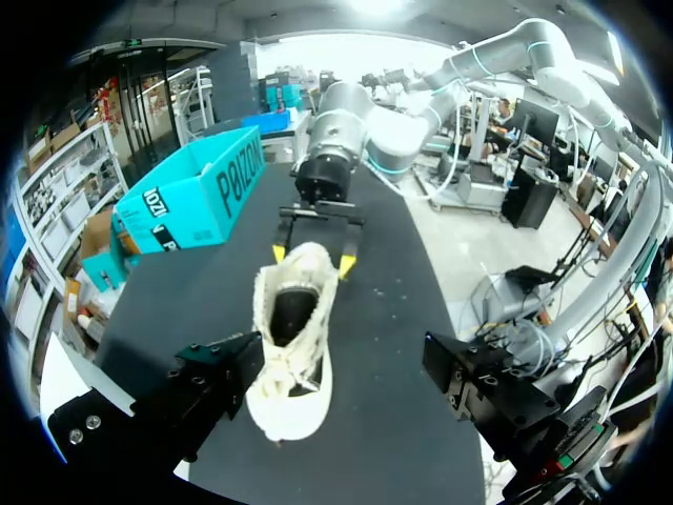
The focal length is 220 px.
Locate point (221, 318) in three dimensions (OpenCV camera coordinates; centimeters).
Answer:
(-18.9, 9.2, 30.1)

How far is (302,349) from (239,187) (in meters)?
0.437

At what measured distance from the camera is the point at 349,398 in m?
0.226

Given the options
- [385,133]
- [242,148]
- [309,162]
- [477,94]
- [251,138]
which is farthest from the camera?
[477,94]

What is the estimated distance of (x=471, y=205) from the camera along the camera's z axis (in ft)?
5.698

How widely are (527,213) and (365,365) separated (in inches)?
87.93

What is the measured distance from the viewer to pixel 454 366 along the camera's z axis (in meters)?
0.073

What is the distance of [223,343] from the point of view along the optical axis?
0.085m

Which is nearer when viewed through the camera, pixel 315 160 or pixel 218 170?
pixel 315 160

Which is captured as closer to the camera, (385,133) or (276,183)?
(385,133)

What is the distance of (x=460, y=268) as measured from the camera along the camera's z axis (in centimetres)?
133.1

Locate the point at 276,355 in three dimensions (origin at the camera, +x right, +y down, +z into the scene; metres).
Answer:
(-0.061, 0.087, 0.183)

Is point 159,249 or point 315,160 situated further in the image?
point 159,249

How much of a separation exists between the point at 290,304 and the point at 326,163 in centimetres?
18.2

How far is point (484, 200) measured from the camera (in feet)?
5.556

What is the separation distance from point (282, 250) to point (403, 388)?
255 millimetres

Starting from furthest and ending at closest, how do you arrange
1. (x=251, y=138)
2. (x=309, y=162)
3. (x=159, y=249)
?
(x=251, y=138)
(x=159, y=249)
(x=309, y=162)

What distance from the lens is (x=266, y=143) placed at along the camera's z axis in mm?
1224

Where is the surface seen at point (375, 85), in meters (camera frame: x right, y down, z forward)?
(0.223, -1.174, 1.160)

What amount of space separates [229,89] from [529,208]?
2780mm

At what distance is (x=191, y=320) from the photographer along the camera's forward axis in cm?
29.3

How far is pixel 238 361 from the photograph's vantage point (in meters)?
0.078

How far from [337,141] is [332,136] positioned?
0.012 metres
